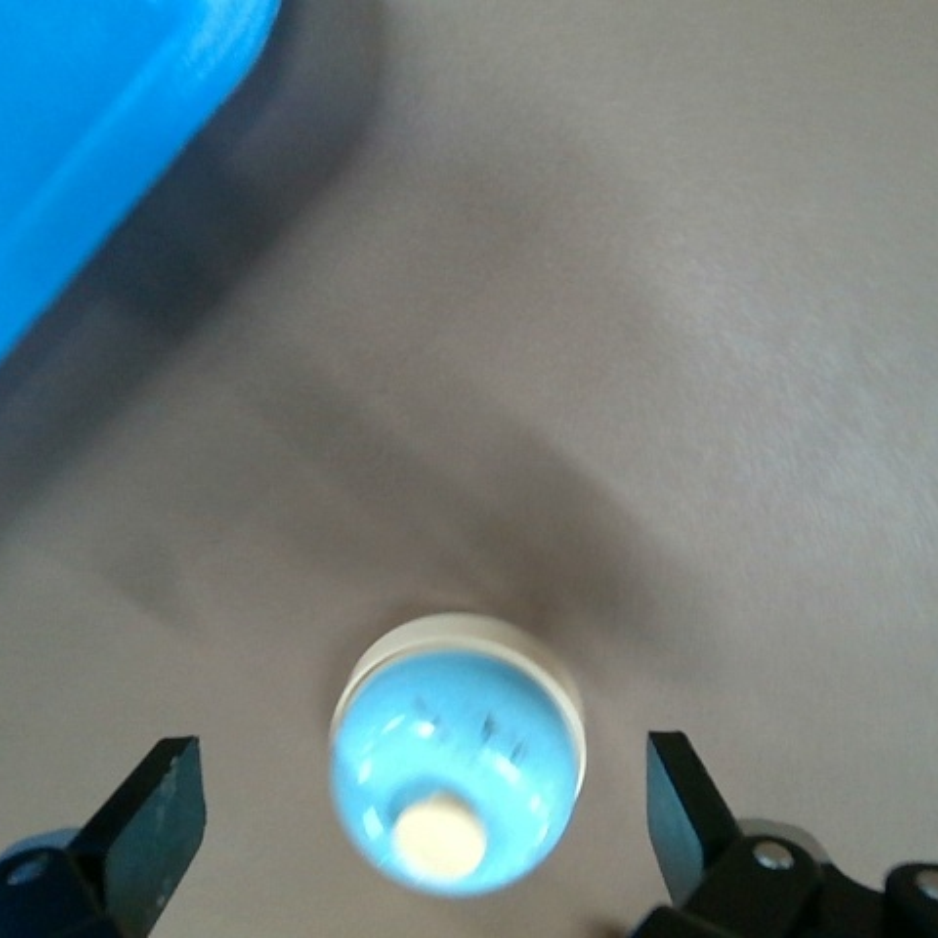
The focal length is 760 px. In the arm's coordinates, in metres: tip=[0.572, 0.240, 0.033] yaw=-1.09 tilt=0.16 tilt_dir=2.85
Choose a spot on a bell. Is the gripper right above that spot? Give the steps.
Bell: pixel (460, 774)
Going straight down, the gripper lands at: (423, 747)
Offset right in the image ≈ 0.008 m
Offset up in the image ≈ -0.003 m
Image right, in the arm's axes = (cos(yaw), sin(yaw)) = (cos(-1.09), sin(-1.09)) = (0.462, -0.887)
Image up, in the arm's axes = (-sin(yaw), cos(yaw)) = (0.887, 0.462)
Move = offset right × image right + offset up × image up = 0.008 × (0.462, -0.887) + (-0.003) × (0.887, 0.462) = (0.001, -0.008) m
Goal = tip + move = (0.572, 0.240) + (0.001, -0.008) = (0.573, 0.232) m
Distance to move = √(0.001² + (-0.008)²) = 0.008 m
Lined up (within 0.02 m)? 0.008 < 0.02, so yes
